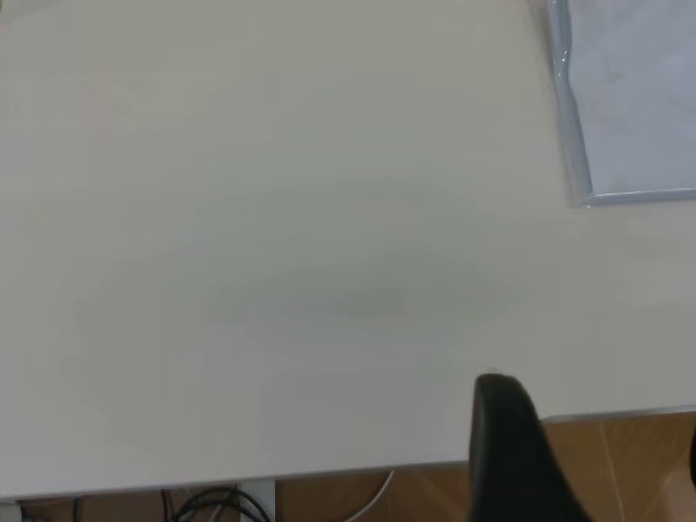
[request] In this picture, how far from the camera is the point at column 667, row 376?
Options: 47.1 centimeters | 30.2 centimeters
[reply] 47.1 centimeters
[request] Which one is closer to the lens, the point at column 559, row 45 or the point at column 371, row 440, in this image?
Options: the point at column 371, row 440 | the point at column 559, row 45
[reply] the point at column 371, row 440
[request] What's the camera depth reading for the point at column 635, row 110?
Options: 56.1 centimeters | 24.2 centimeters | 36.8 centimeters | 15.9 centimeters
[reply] 56.1 centimeters
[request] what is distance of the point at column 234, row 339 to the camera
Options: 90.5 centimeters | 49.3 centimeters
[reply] 49.3 centimeters
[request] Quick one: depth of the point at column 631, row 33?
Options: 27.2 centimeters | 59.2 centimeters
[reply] 59.2 centimeters
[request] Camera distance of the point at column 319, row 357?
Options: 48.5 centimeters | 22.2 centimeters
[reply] 48.5 centimeters
